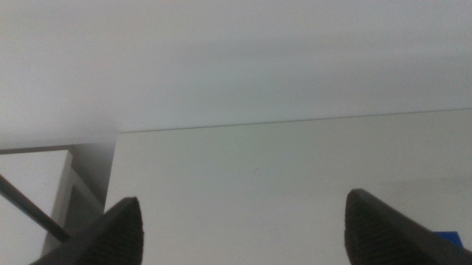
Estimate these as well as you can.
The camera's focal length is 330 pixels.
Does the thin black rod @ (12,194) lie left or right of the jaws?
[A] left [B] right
A
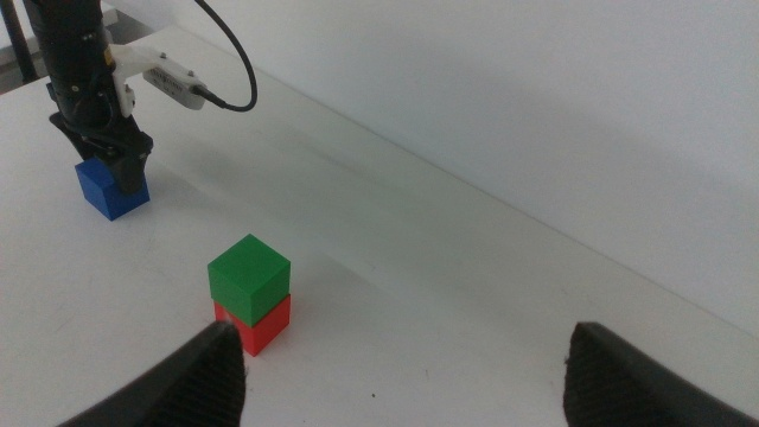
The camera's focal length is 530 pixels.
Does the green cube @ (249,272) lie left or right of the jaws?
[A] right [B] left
B
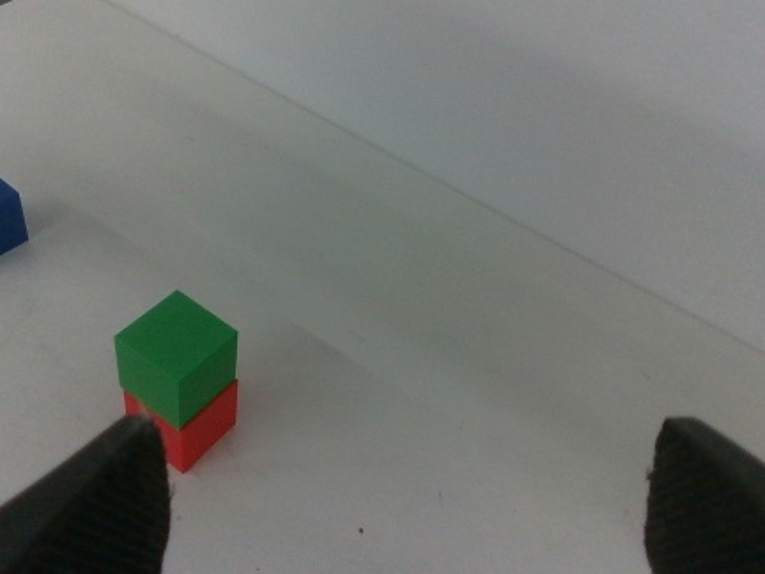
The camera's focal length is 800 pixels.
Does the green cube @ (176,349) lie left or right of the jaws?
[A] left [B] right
A
